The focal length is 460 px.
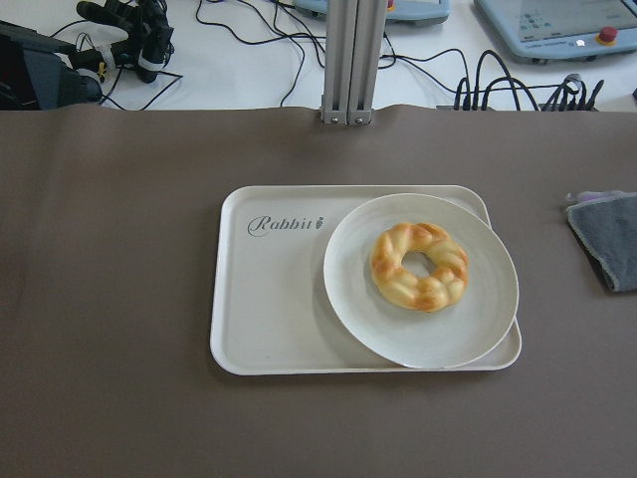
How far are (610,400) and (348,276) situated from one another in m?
0.28

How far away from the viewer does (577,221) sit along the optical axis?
54.2 centimetres

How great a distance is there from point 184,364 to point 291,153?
0.939ft

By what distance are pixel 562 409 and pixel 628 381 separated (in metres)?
0.08

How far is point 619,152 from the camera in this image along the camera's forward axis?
60.8 centimetres

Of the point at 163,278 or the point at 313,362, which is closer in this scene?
the point at 313,362

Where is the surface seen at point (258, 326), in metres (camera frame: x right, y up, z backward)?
(-0.062, -0.086, -0.469)

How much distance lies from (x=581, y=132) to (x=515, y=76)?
0.26 metres

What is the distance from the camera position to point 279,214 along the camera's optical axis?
0.54 m

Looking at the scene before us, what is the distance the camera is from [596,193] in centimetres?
55.8

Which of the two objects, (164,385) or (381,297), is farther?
(381,297)

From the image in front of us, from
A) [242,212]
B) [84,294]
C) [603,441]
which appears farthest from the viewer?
[242,212]

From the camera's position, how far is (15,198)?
0.54 m

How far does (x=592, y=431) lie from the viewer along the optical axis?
429 mm

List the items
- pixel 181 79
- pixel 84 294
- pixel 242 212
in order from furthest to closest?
pixel 181 79 → pixel 242 212 → pixel 84 294

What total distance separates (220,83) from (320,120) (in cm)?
28.3

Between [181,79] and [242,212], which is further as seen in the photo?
[181,79]

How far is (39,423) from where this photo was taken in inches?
16.41

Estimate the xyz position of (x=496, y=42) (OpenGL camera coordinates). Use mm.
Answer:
(339, 381, -884)

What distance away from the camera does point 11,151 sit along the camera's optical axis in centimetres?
57.7

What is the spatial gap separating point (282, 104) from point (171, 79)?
204 mm

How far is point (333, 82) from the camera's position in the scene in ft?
1.84

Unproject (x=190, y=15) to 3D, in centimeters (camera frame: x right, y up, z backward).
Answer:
(-25.1, 44.3, -90.5)
